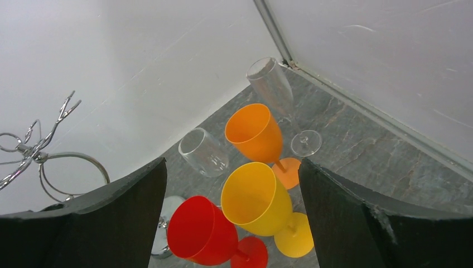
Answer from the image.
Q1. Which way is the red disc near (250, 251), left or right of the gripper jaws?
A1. Right.

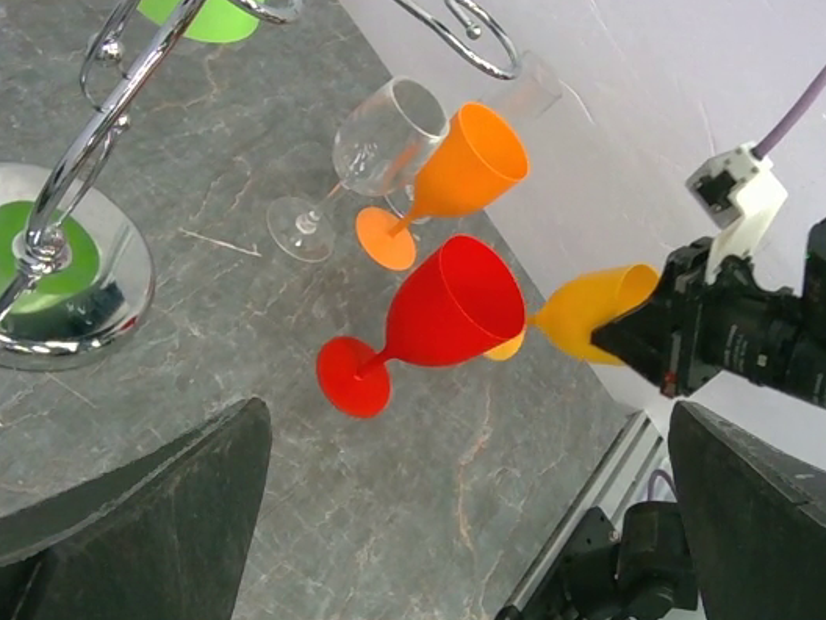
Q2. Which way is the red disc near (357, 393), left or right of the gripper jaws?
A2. Left.

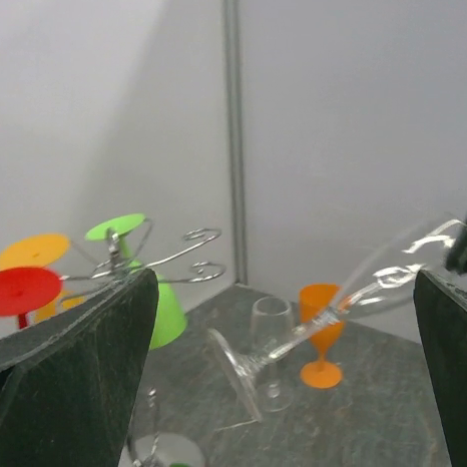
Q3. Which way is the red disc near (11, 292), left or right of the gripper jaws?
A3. Left.

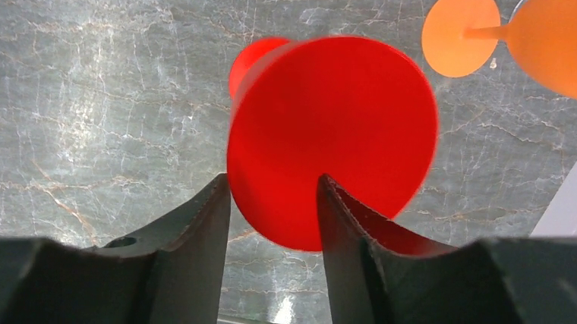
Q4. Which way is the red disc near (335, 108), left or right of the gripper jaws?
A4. Right.

